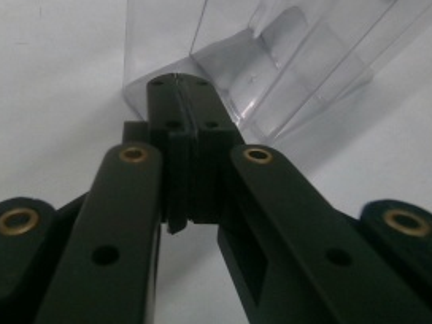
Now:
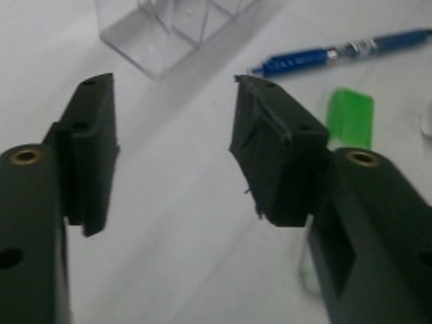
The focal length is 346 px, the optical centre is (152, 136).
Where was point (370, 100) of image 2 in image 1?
out of view
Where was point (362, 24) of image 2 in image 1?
out of view
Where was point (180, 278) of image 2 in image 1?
out of view
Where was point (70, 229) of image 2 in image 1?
hidden
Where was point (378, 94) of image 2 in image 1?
out of view
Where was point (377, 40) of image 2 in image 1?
out of view
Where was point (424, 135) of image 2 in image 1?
out of view
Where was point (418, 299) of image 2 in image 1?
on the gripper
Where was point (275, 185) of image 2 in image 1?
on the gripper
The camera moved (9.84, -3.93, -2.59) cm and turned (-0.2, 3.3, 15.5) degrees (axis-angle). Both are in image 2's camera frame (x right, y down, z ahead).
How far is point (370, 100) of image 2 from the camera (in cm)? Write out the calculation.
In image 1: out of view, so can't triangulate
Depth ≈ 20.1 cm
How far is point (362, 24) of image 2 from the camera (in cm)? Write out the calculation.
In image 1: out of view, so can't triangulate
Depth ≈ 25.5 cm
